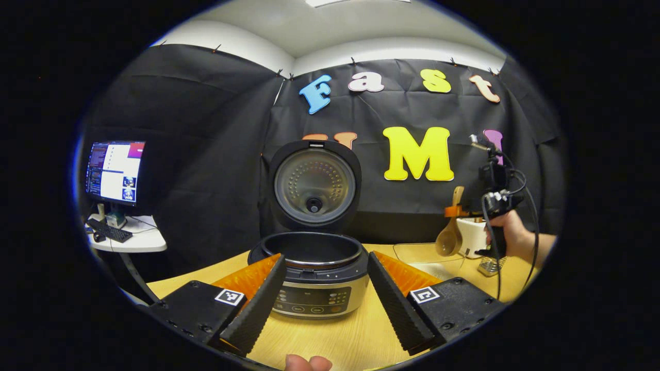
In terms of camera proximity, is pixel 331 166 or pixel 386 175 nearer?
pixel 331 166

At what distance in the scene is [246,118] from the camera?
2.800 ft

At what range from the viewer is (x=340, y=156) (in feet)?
1.114

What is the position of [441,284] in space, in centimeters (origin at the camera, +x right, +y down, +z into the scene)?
(6.6, 6.4, 6.2)

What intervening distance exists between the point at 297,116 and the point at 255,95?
1.210 feet

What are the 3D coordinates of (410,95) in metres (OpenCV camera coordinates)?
(0.429, -0.551, 0.647)

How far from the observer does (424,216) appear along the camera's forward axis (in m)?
0.622

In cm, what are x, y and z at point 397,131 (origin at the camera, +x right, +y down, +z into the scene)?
(32.2, -30.2, 68.0)

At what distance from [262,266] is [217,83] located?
109.0cm

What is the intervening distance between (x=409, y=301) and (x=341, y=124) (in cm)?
90.6

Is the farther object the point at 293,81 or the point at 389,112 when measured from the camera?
the point at 293,81

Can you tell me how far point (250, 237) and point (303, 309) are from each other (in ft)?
2.805

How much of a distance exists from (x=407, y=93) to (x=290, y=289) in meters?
0.985

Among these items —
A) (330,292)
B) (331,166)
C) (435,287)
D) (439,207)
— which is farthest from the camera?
(439,207)

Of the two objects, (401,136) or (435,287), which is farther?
(401,136)

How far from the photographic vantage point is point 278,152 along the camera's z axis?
33.8cm

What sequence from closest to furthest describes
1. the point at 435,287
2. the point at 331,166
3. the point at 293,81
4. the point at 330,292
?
the point at 435,287, the point at 330,292, the point at 331,166, the point at 293,81

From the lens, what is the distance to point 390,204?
2.237 feet

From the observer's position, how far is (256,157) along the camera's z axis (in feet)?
3.098

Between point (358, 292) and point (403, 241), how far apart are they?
0.592 metres

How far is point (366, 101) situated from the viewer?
0.768 meters

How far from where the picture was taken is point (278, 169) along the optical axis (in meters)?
0.352

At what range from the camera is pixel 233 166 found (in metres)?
0.820
